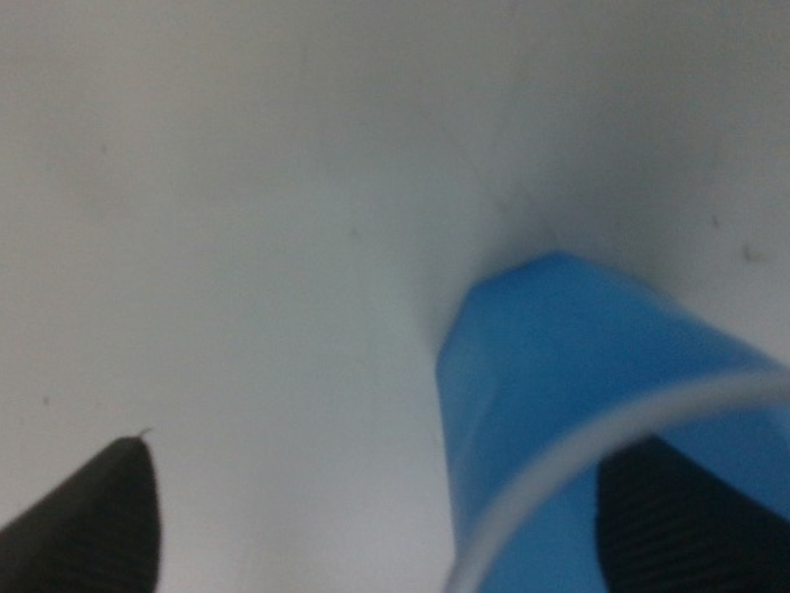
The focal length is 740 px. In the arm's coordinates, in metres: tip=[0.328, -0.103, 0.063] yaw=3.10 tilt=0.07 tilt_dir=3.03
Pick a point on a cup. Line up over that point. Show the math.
Cup: pixel (568, 363)
Spot straight below the gripper: (360, 351)
Offset right in the picture ≈ 0.040 m
Offset up in the picture ≈ 0.003 m
Picture right, in the arm's axes = (cos(yaw), sin(yaw)) = (cos(3.10), sin(3.10)) = (-0.999, 0.042)
Picture up, in the arm's axes = (-sin(yaw), cos(yaw)) = (-0.042, -0.999)
Move = offset right × picture right + offset up × picture up = 0.040 × (-0.999, 0.042) + 0.003 × (-0.042, -0.999) = (-0.040, -0.001) m
New position = tip + move = (0.328, -0.103) + (-0.040, -0.001) = (0.288, -0.104) m
Length of the move = √((-0.040)² + (-0.001)²) = 0.040 m
Lined up already (within 0.02 m)? 0.040 ≥ 0.02, so no
